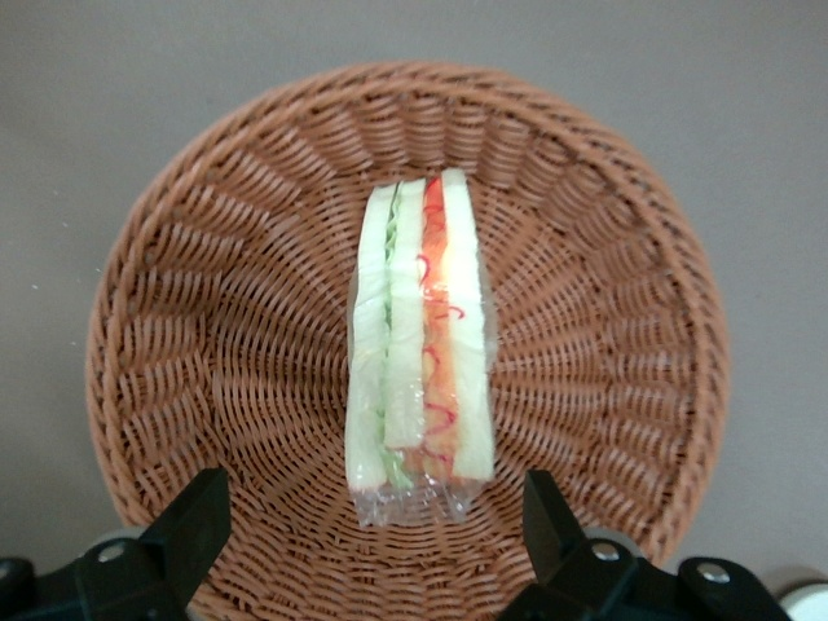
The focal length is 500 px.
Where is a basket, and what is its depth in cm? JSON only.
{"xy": [208, 325], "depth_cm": 26.7}
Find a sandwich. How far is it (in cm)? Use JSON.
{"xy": [421, 344], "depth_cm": 17.9}
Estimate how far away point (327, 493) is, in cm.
27.6
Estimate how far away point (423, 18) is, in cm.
26.3
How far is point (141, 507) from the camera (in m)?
0.236
